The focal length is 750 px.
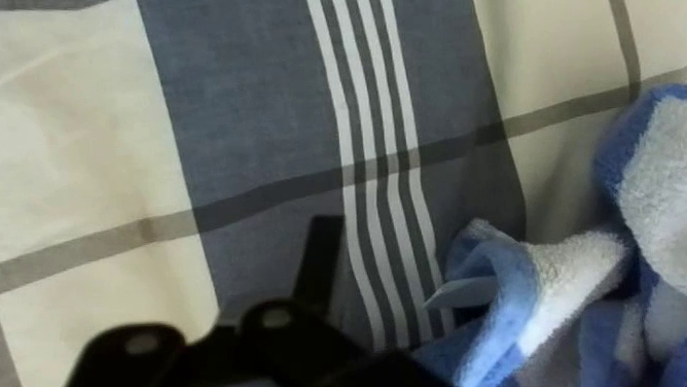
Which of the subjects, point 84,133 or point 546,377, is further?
point 546,377

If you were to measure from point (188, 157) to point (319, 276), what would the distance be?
0.148 meters

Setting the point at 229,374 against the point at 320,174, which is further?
the point at 320,174

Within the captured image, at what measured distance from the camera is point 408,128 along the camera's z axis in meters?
0.306

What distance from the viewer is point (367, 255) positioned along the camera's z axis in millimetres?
302

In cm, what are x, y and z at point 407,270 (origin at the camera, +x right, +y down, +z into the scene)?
(2.7, 3.1, 30.9)

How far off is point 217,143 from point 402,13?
93 millimetres

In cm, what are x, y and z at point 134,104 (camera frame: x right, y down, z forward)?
(-7.0, -3.0, 26.0)

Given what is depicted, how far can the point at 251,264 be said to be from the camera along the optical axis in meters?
0.281

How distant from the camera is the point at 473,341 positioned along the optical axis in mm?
262

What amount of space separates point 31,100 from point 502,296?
16.5 centimetres

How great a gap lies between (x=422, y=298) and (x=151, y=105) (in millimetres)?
132

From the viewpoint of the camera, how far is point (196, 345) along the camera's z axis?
0.392 ft

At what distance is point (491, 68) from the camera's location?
323 mm

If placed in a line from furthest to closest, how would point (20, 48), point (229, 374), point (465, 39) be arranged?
1. point (465, 39)
2. point (20, 48)
3. point (229, 374)

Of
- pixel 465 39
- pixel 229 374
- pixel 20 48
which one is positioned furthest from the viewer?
pixel 465 39

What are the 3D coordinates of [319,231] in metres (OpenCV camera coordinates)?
(-0.004, 0.007, 0.146)

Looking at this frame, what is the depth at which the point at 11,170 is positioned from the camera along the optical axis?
0.805 feet

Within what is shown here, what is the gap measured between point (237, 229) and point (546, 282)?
0.112 metres

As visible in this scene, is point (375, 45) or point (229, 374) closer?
point (229, 374)

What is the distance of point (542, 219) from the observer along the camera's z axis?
34.0cm

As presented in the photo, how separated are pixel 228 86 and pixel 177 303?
7.8 centimetres

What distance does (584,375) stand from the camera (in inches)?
12.86
